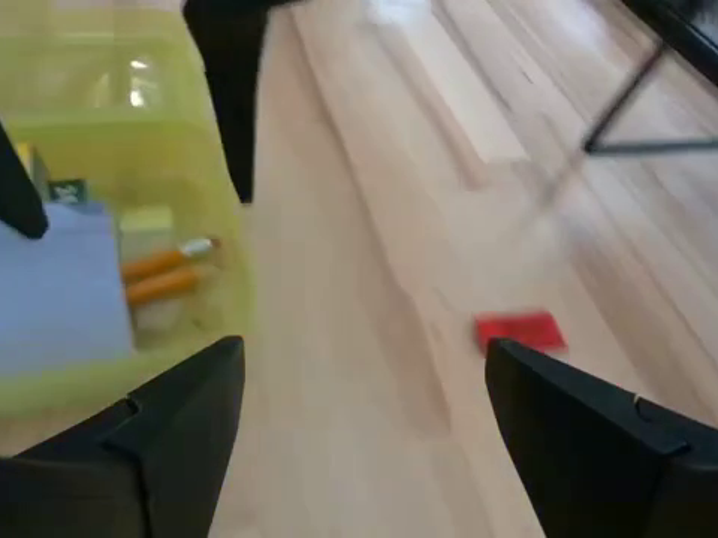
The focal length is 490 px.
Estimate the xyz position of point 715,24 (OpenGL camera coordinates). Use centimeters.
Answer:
(34.5, 23.8, -49.7)

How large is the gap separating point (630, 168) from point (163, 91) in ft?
1.10

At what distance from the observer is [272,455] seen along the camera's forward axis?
0.20 metres

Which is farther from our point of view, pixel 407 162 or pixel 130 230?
pixel 407 162

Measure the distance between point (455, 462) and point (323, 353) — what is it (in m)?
0.07

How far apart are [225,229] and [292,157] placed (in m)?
0.07

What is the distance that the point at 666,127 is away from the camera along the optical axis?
41.6 centimetres

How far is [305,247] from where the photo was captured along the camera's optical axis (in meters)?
0.26

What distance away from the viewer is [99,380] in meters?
0.20

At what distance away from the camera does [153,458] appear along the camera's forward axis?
59mm

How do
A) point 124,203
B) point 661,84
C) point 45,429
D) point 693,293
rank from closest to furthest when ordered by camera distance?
point 45,429 < point 124,203 < point 693,293 < point 661,84

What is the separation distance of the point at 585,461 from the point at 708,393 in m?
0.24

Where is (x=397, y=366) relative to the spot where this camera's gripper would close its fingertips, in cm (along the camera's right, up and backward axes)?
(1.5, -2.7, -12.4)

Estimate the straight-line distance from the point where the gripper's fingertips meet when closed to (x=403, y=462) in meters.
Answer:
0.12

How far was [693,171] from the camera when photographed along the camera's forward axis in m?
0.39

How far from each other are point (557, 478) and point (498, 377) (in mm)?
25

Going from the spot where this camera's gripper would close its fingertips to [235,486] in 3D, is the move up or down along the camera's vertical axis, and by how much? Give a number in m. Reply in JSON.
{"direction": "down", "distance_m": 0.066}

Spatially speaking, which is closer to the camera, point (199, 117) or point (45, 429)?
point (45, 429)

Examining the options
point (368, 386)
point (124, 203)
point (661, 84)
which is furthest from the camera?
point (661, 84)

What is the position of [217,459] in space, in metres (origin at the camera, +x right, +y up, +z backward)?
(-0.025, -0.034, -0.085)

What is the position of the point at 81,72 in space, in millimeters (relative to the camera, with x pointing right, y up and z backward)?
(-182, 129, -306)

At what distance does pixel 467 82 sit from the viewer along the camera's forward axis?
395 mm

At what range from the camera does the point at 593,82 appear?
437 mm

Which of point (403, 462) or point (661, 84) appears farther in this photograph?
point (661, 84)

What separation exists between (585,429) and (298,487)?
143 millimetres

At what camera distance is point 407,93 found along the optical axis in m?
0.37

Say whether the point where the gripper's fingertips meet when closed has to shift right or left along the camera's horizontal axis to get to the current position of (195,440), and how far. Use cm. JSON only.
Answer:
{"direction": "left", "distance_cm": 2.8}
